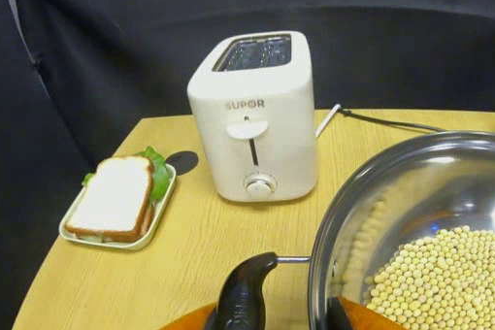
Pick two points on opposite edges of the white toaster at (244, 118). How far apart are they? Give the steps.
Real size ≈ 11.1 cm
Edge pixels: (196, 123), (314, 112)
Apparent size = sqrt((314 - 196)^2 + (123 - 112)^2) = 119 px
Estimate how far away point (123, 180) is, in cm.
33.5
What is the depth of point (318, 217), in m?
0.331
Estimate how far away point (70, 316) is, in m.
0.231
